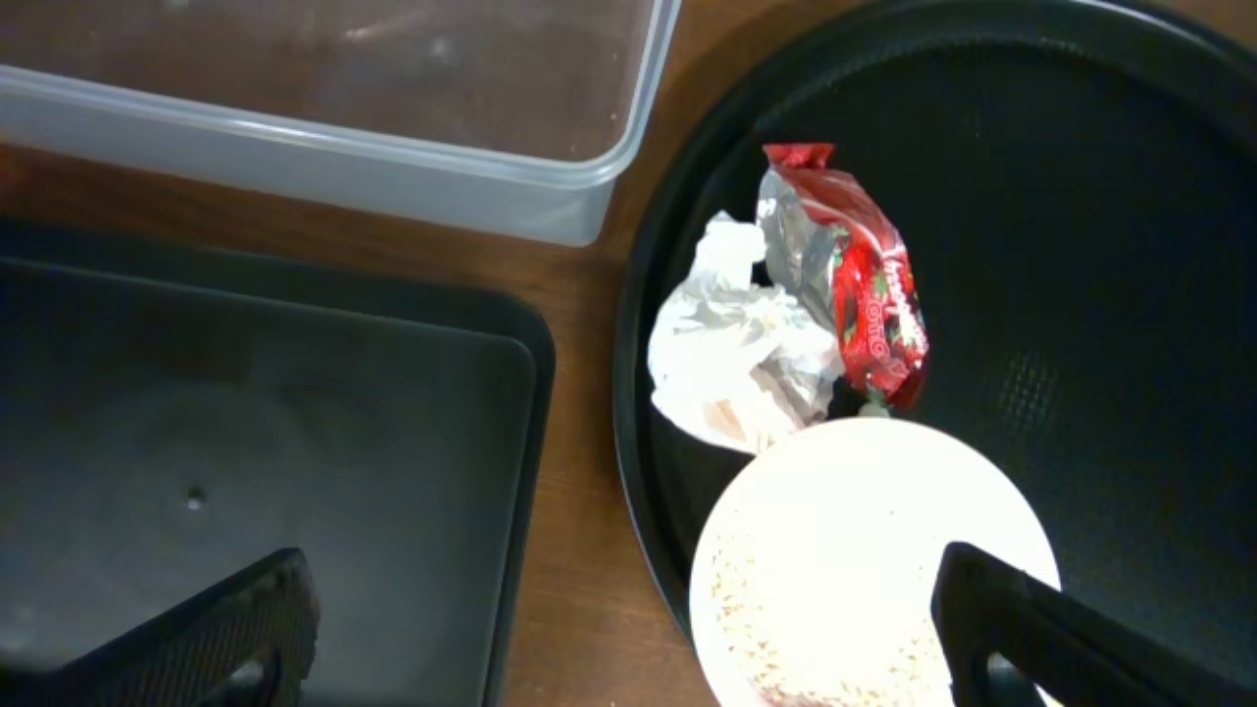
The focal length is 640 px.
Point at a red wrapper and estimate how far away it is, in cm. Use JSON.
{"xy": [878, 325], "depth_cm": 23.5}
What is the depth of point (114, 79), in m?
0.279
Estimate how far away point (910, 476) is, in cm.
21.6
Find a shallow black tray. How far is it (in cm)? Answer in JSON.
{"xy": [1036, 120], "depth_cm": 29.6}
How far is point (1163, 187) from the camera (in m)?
0.294
